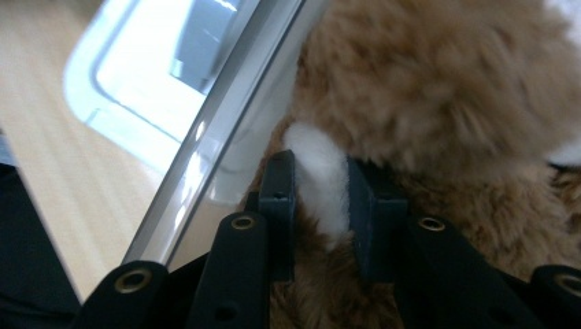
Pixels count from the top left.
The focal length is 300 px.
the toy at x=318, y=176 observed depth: 4.2 in
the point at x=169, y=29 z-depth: 8.7 in
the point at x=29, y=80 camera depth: 8.6 in
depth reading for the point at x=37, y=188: 8.3 in
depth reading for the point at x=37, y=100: 8.6 in
